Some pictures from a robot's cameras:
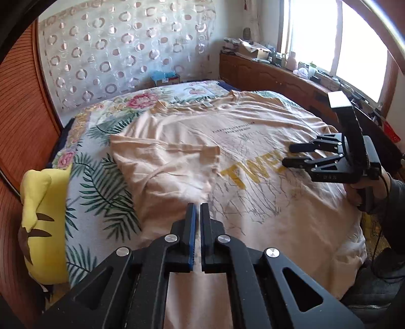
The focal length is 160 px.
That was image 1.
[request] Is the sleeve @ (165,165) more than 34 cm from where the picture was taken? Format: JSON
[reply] {"estimate": false}
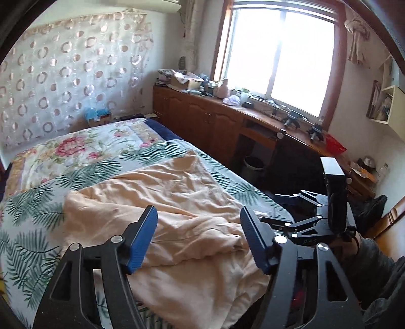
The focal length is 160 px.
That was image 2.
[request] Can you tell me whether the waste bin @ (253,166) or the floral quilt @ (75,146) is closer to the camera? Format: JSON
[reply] {"estimate": "floral quilt"}
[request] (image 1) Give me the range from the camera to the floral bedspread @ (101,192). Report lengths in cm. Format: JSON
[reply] {"estimate_cm": 20.1}
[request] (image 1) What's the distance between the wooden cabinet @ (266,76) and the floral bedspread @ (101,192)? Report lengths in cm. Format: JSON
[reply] {"estimate_cm": 174.4}
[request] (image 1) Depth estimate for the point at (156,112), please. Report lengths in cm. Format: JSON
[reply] {"estimate_cm": 34.2}
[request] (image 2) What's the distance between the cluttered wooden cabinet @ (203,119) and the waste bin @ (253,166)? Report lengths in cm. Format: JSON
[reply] {"estimate_cm": 70.0}
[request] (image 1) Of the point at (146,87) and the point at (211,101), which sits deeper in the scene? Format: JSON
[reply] {"estimate": "point at (146,87)"}
